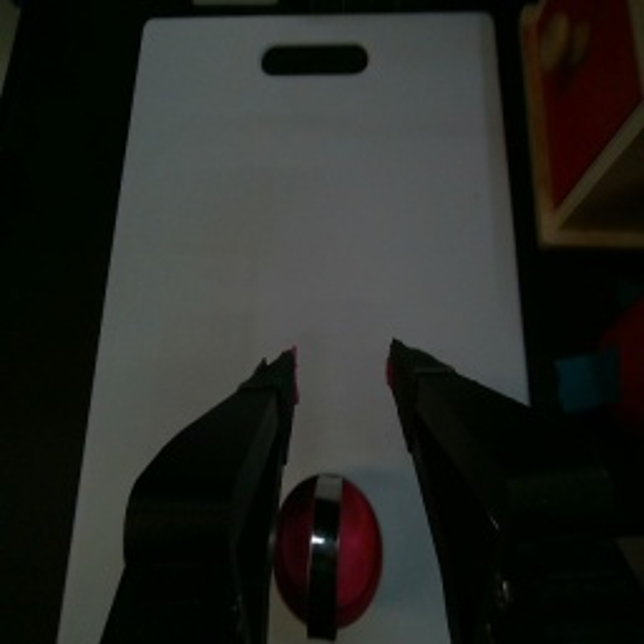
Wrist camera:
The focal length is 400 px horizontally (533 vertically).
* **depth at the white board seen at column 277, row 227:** 0.252 m.
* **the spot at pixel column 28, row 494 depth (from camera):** 0.225 m.
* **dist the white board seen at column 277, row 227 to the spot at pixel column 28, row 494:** 0.187 m.
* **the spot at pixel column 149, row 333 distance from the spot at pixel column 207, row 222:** 0.064 m.
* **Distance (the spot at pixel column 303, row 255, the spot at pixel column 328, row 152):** 0.058 m.
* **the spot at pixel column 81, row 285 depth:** 0.252 m.
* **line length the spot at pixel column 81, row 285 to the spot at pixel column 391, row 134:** 0.215 m.
